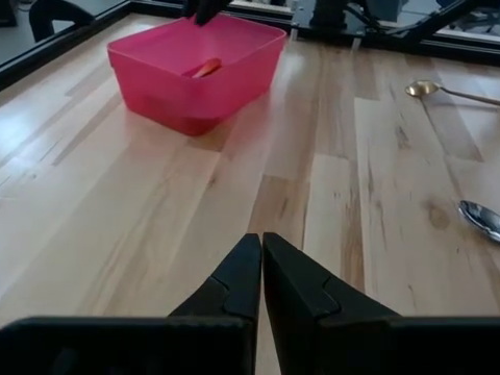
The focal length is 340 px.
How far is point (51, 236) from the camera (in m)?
0.242
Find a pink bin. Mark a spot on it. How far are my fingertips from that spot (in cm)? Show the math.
Where the fingertips would meet: pixel (263, 249), depth ≈ 11.0 cm
Pink bin: pixel (157, 55), depth ≈ 40.1 cm
Forward = object depth − fingertip depth = 40.1 − 11.0 = 29.1 cm
Right of the fingertips ≈ -9.9 cm
Down from the fingertips ≈ -18.0 cm
Distance = √(forward² + right² + down²) = √(29.1² + (-9.9)² + (-18.0)²) = 35.6 cm
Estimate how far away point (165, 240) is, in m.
0.248
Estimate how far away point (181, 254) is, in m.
0.239
